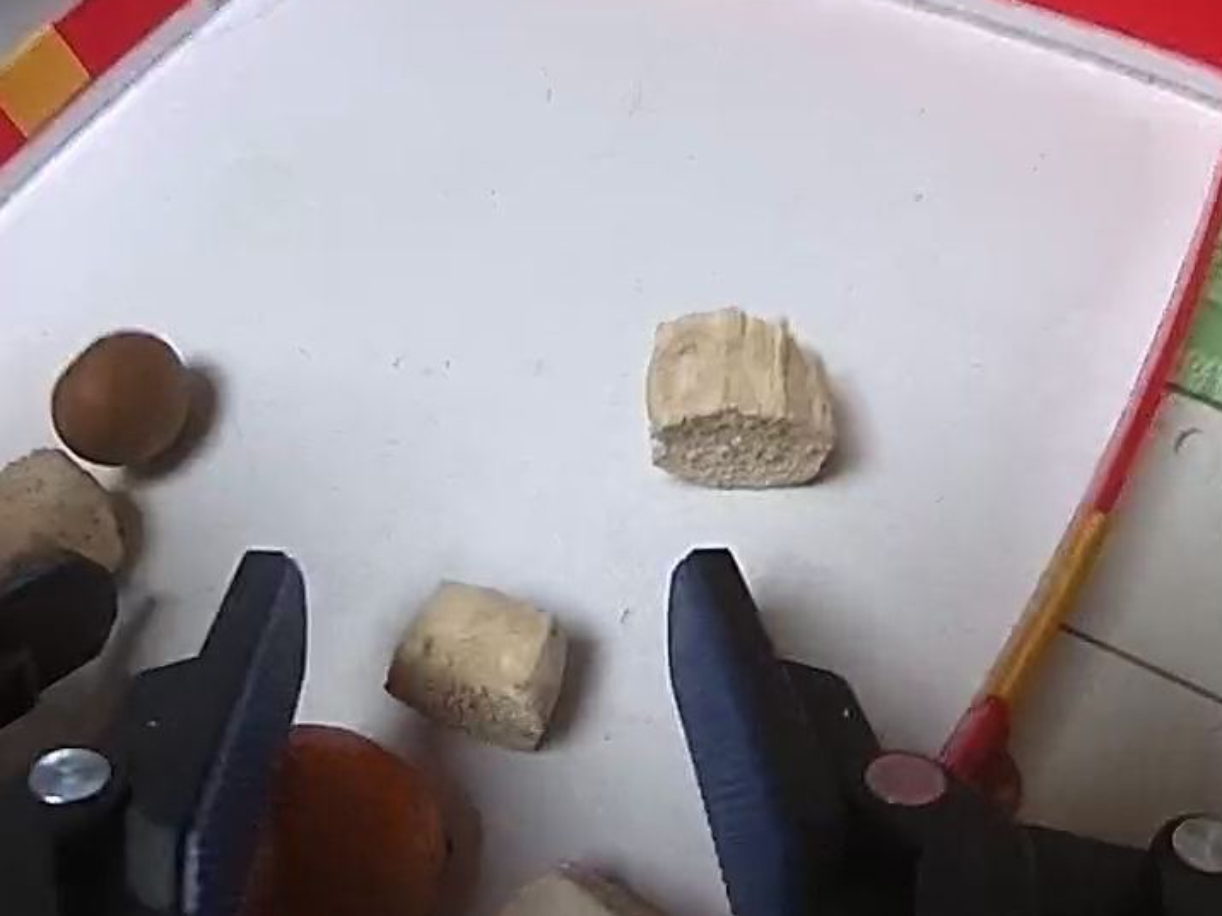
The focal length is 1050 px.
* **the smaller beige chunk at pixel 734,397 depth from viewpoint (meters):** 0.130
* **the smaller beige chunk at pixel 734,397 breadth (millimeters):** 24
